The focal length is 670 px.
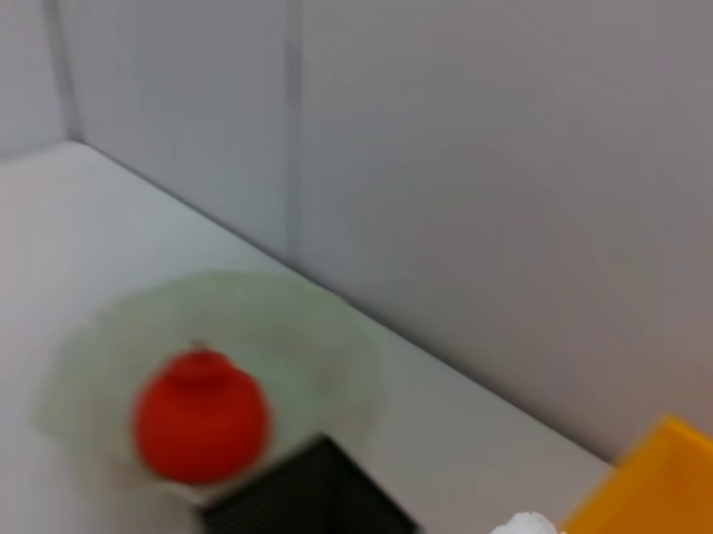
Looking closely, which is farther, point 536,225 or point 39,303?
point 39,303

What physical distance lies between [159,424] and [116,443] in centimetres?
4.4

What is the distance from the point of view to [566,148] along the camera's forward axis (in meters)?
0.40

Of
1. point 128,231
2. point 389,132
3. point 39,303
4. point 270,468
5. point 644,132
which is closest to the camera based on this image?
point 270,468

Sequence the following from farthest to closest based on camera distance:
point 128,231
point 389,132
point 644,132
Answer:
point 128,231 → point 389,132 → point 644,132

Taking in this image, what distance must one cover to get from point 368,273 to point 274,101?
16.2cm

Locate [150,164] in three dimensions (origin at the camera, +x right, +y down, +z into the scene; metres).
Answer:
(-0.236, -0.117, 0.753)

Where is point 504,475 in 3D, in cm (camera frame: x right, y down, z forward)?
(9.3, 13.8, 45.1)

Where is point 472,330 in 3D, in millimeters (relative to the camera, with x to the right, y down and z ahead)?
(83, 47, 512)

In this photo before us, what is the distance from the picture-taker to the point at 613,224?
398 millimetres

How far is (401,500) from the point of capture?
43.3 cm

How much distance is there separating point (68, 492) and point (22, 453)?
1.91 inches

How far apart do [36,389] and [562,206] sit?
39.5cm

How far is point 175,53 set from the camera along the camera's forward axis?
635 mm

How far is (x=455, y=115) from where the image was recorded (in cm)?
43.9

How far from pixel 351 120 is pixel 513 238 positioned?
15.3 centimetres

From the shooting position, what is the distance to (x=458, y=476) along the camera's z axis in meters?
0.45

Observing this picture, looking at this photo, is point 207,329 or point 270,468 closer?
point 270,468

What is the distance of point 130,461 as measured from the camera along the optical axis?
447 millimetres

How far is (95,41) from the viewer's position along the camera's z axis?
732mm

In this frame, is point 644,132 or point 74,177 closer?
point 644,132

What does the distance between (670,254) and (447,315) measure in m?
0.18

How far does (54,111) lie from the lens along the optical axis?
2.674 ft
